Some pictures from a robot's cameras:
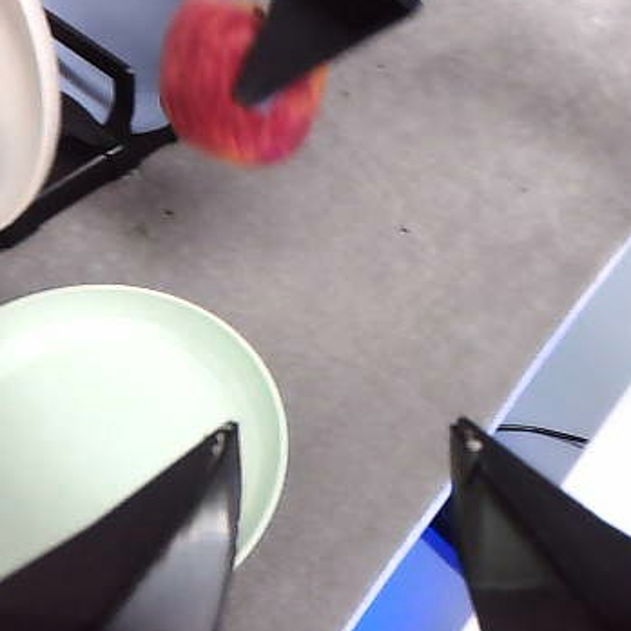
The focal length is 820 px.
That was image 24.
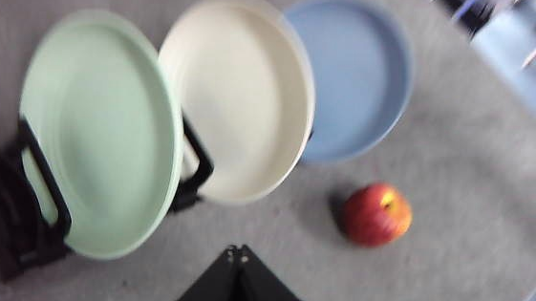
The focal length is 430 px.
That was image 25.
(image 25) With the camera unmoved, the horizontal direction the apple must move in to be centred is left.
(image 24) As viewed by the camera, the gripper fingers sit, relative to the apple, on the right.
